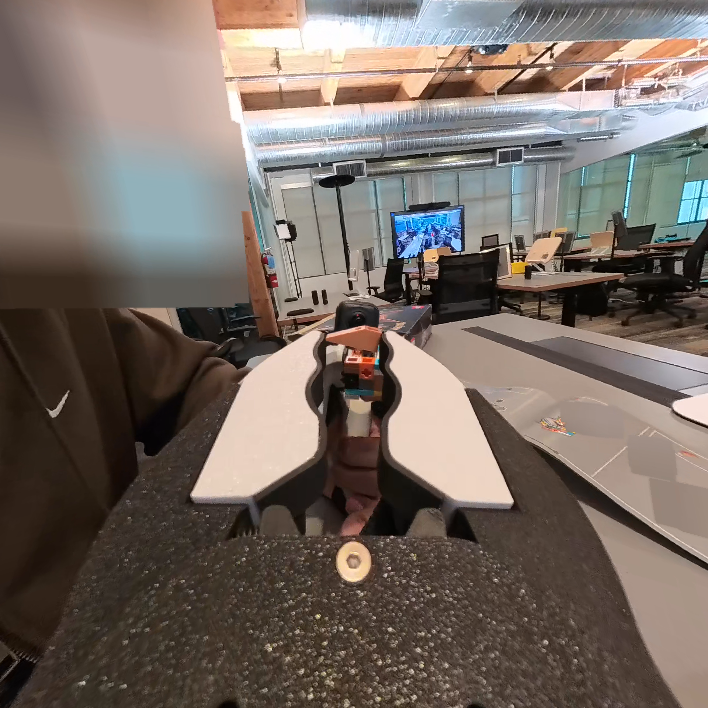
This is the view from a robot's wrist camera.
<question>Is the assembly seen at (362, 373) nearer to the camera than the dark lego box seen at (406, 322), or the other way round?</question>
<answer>Should be the assembly.</answer>
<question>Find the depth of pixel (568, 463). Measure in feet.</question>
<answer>Approximately 0.8 ft.</answer>
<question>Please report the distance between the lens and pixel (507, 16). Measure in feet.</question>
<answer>I'd estimate 7.1 ft.</answer>
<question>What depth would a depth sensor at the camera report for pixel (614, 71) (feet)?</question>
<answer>Estimated at 13.6 ft.</answer>
